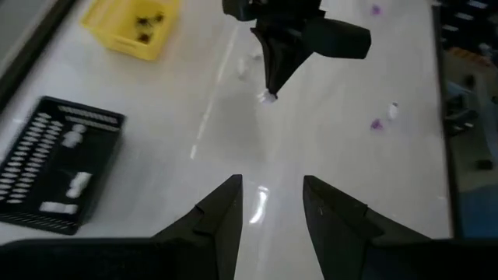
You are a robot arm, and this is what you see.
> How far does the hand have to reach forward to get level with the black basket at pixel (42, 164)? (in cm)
Roughly 20.8 centimeters.
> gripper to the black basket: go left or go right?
left
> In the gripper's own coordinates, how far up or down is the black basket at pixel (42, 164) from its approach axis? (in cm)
8.8 centimeters down.
